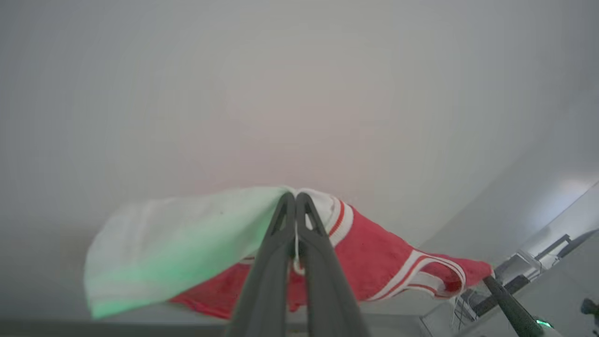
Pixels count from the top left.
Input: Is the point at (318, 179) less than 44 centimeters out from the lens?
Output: yes
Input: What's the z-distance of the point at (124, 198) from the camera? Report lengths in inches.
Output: ~10.6 inches
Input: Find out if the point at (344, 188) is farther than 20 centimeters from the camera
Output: yes
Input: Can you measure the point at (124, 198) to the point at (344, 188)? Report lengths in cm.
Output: ~30.4 centimeters
